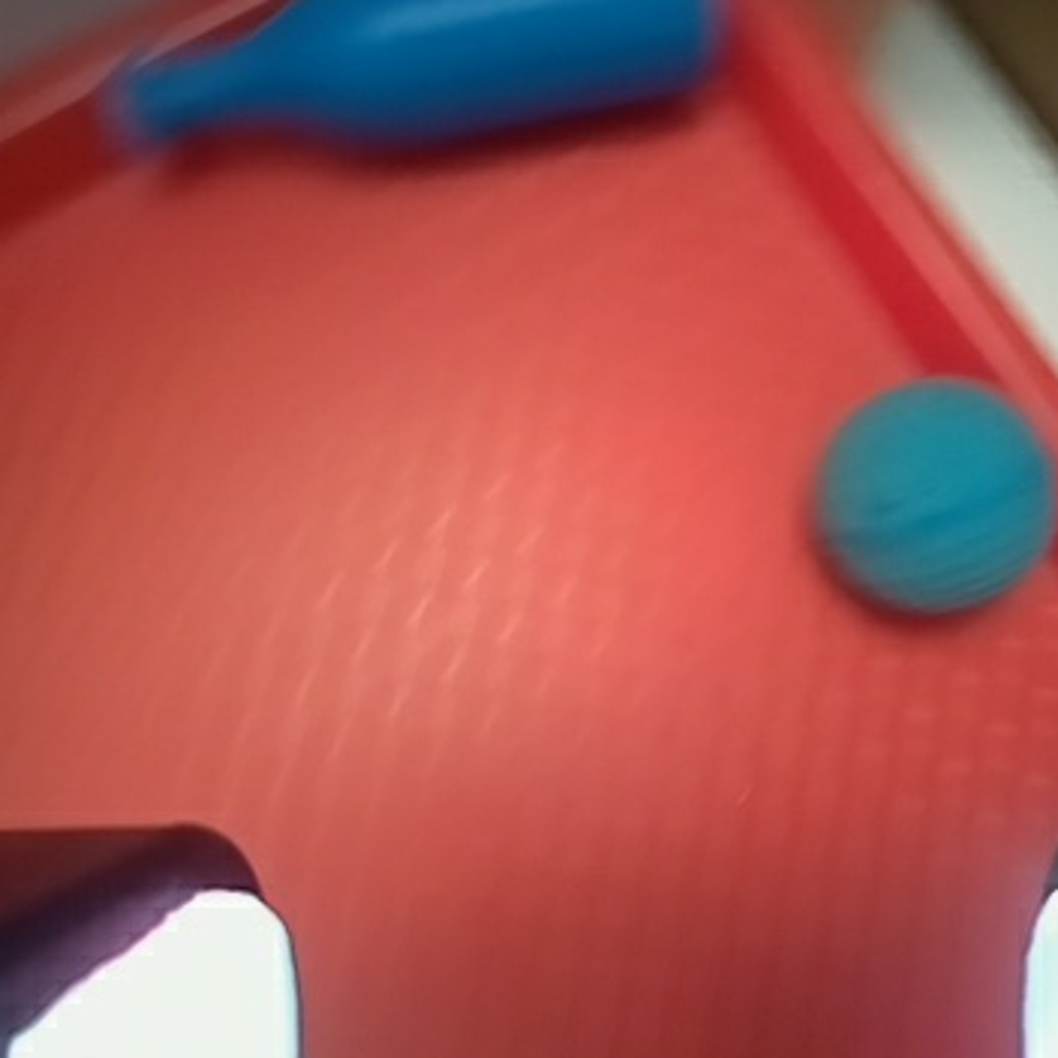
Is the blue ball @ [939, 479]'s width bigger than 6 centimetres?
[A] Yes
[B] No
[B]
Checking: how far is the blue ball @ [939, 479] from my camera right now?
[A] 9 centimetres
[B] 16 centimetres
[B]
